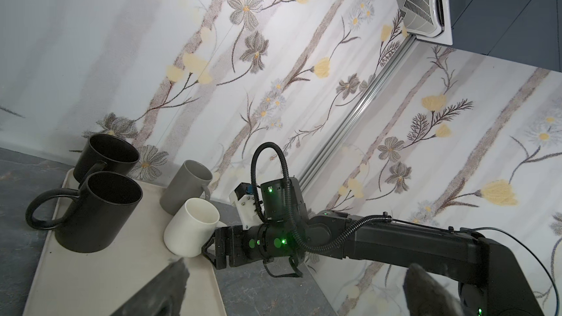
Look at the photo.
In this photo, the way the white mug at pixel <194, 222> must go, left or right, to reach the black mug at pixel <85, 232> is left.
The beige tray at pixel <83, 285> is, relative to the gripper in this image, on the left.
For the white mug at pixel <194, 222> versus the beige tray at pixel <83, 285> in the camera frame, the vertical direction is up.
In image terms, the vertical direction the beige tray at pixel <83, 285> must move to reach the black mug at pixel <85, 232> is up.
